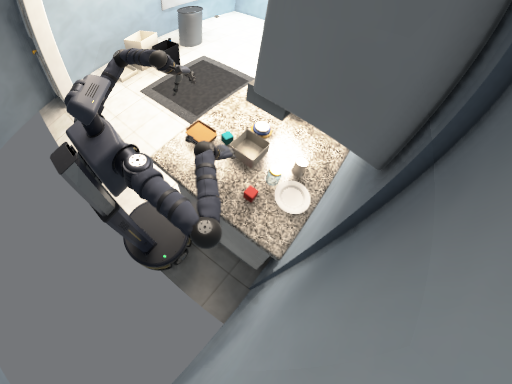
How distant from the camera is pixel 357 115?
0.260 m

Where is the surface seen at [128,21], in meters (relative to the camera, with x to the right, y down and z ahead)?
(-2.179, -2.914, 2.678)

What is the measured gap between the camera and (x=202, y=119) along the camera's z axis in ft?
4.067

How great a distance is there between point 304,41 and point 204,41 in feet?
13.855

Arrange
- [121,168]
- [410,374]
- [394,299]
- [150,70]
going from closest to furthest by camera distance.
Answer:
[410,374], [394,299], [121,168], [150,70]

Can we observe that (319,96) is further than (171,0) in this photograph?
No

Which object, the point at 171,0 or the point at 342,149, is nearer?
the point at 342,149

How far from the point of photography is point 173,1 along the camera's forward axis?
3.036 meters

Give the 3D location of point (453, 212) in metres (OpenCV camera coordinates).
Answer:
(0.136, 0.014, 0.115)

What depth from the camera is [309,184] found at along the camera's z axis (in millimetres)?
1123

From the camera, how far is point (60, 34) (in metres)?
1.831

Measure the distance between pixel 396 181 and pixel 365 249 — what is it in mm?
88

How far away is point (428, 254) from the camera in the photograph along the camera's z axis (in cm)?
11.9

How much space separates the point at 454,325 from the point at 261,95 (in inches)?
14.12

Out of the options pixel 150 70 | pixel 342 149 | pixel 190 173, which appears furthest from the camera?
pixel 150 70

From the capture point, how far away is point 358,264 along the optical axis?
228 mm

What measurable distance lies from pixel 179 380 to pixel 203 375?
30.00 inches

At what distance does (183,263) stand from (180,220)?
1.266 meters

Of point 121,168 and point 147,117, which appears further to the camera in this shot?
point 147,117

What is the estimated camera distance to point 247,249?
4.679 ft

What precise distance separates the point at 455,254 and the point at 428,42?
0.194m

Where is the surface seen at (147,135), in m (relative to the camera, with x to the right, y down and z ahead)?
(-1.201, -0.625, 2.270)

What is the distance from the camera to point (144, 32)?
264.8 centimetres
